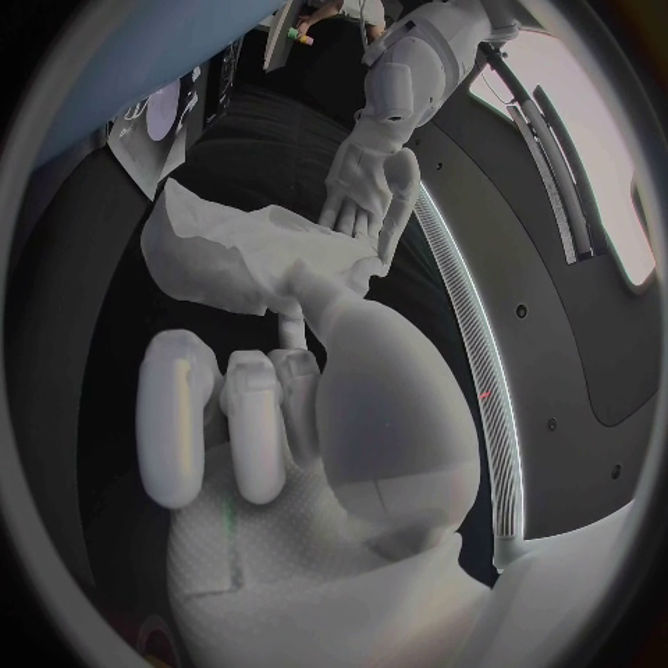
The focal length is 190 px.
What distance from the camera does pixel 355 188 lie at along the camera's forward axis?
18.6 cm

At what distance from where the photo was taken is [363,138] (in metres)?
0.167

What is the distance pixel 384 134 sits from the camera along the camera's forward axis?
0.523ft

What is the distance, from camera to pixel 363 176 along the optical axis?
0.179 m

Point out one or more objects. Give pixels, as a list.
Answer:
- mask [244,266]

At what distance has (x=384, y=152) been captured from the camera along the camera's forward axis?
167mm

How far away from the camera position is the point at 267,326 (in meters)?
0.517

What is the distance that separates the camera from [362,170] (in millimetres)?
177
